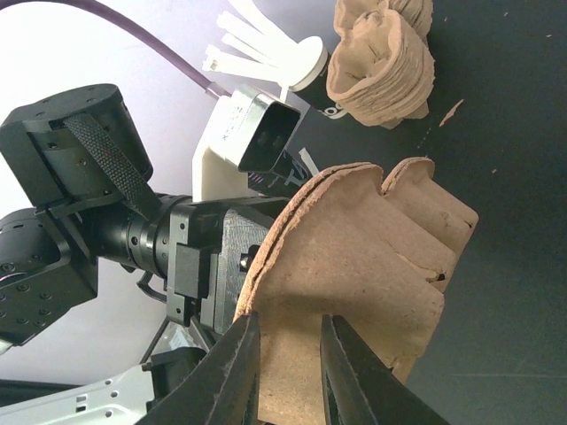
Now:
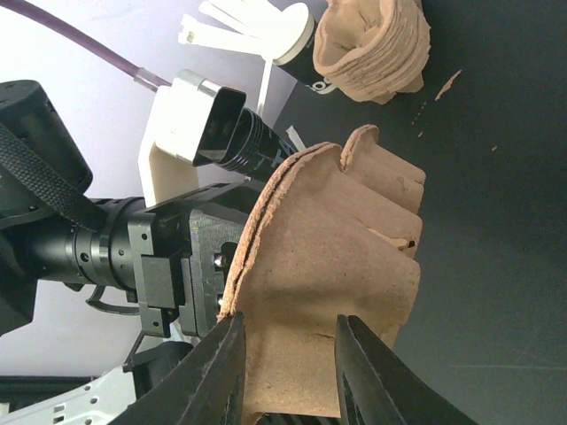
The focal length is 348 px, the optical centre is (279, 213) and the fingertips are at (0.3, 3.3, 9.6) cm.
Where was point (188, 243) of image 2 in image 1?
[220, 241]
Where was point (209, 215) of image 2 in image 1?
[243, 216]
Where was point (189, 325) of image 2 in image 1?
[207, 319]
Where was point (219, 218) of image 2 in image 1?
[251, 220]
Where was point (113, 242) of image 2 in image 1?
[159, 231]
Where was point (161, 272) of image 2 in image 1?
[191, 261]
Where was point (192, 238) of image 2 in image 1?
[224, 235]
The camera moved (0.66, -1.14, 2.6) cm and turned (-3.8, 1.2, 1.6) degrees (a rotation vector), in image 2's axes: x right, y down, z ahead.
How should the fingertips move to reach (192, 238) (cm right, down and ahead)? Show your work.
Same point in image 1: (224, 235)
Lens distortion: small
Corrected for the turn = (224, 235) rotated by (3.8, -1.2, -1.6) degrees = (217, 214)
Disparity in x = 217 - 192 = 25 px
Pixels from centre = 217 - 279 = -62 px
Depth = (focal length * move right - pixels from centre * move ahead) / disparity = (348 * 0.66 - (-62) * 2.6) / 25 = (229.68 - (-161.2)) / 25 = 390.88 / 25 = 15.6 cm
Right of the camera = (x - centre x) * depth / focal length = (192 - 279) * 15.6 / 348 = -3.9 cm
Down from the camera = (y - centre y) * depth / focal length = (238 - 213) * 15.6 / 348 = 1.1 cm
Offset = (right, down, depth) - fingertips = (-3.9, 1.1, 15.6) - (0.3, 3.3, 9.6) = (-4.2, -2.2, 6.0) cm
Is that point where the fingertips would close? no
